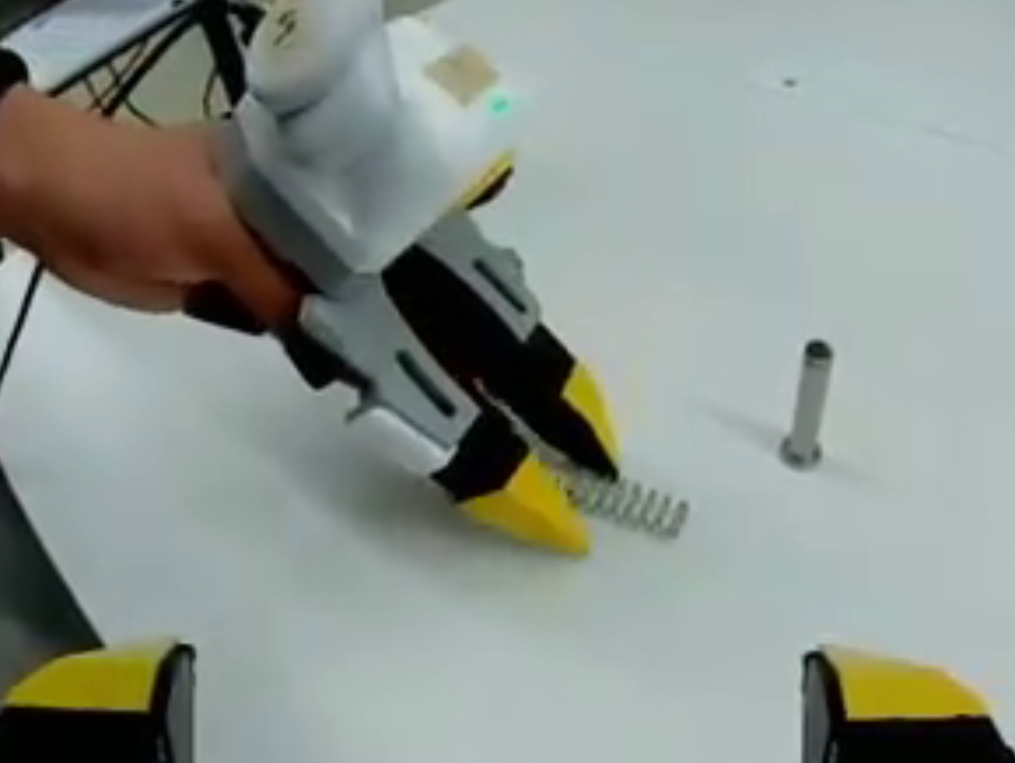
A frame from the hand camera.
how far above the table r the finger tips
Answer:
I'd estimate 11.0 cm.
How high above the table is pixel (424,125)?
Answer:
It's 16.4 cm up.
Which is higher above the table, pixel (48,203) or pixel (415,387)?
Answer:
Pixel (48,203) is higher.
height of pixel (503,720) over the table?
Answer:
Its height is 0.0 cm.
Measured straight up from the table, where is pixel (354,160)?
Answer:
Its height is 16.0 cm.
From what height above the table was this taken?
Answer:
The camera is at 23.8 cm.
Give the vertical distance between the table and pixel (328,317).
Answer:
It's 11.2 cm up.
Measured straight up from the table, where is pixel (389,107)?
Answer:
Its height is 17.1 cm.
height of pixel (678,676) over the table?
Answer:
It's 0.0 cm up.
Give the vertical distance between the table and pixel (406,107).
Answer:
It's 16.9 cm up.
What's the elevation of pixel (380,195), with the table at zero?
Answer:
Its height is 15.0 cm.
